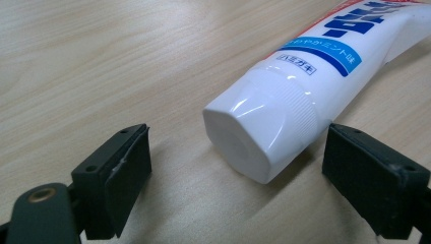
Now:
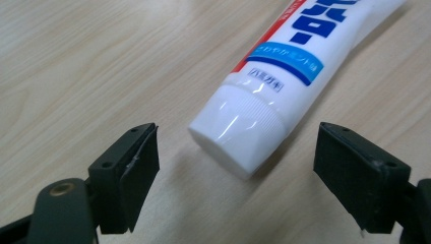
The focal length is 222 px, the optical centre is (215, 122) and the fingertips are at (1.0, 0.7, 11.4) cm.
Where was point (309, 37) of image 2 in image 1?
[345, 32]
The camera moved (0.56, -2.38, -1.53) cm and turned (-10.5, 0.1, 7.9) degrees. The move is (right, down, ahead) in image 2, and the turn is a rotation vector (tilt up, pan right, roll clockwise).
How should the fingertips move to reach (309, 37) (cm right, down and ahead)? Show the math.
Match in image 1: (345, 32)
Lens distortion: small
Corrected for the turn = (345, 32) rotated by (10.5, -0.1, -7.9) degrees = (340, -39)
Parallax in y = -39 - 37 = -76 px
Pixels from centre = -39 - 122 = -161 px
Depth = (focal length * move down - pixels from centre * move ahead) / parallax = (222 * (-2.38) - (-161) * (-1.53)) / (-76) = (-528.36 - 246.33) / (-76) = -774.69 / (-76) = 10.2 cm
Right of the camera = (x - centre x) * depth / focal length = (309 - 215) * 10.2 / 222 = 4.3 cm
Down from the camera = (y - centre y) * depth / focal length = (37 - 122) * 10.2 / 222 = -3.9 cm
Offset = (right, down, depth) - fingertips = (4.3, -3.9, 10.2) - (1.0, 0.7, 11.4) = (3.3, -4.6, -1.2) cm
Between the fingers? no
